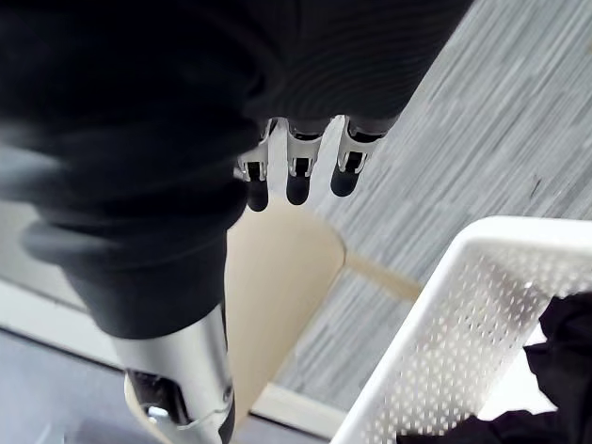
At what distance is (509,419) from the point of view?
0.228 metres

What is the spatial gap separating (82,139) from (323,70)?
4.6cm

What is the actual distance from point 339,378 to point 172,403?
42.17 inches

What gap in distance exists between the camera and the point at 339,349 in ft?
3.479

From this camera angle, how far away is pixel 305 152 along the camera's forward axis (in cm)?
14.3

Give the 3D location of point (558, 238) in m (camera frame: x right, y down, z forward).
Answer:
(0.192, 0.012, 0.210)

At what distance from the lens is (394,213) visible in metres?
1.298

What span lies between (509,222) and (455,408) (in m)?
0.173

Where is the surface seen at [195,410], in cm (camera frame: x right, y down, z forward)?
(-2.6, 4.8, 7.0)

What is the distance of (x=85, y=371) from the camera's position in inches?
17.01

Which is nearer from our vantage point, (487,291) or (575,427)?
(575,427)

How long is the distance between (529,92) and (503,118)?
0.101 m

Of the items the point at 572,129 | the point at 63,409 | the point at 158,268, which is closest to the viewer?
the point at 158,268

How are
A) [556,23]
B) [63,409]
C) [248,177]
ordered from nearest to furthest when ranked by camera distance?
1. [248,177]
2. [63,409]
3. [556,23]

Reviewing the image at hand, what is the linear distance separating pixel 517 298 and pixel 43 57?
13.09 inches

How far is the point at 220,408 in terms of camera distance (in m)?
0.077

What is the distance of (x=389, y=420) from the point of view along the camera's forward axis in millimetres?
250

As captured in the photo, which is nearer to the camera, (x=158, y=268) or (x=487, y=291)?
(x=158, y=268)

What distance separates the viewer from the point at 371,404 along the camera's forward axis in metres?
0.249

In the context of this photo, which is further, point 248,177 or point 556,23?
point 556,23

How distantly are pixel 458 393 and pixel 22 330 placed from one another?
1.951 ft

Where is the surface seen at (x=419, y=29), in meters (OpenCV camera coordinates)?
(0.025, -0.039, 0.060)

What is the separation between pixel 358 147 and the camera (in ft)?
0.441
